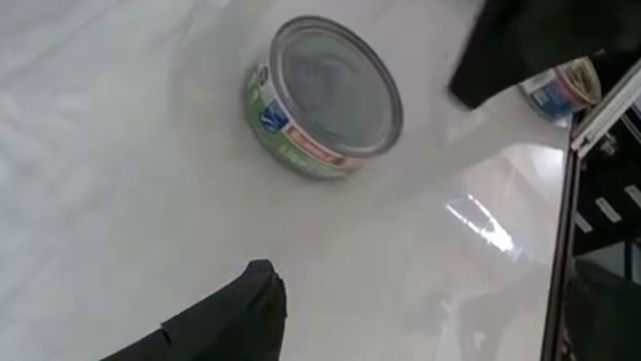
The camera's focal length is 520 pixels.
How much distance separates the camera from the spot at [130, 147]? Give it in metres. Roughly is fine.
0.23 m.

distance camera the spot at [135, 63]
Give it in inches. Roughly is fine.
10 in.

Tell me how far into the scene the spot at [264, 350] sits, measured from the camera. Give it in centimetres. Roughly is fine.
9 cm.

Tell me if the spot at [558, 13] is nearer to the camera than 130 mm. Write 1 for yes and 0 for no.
0

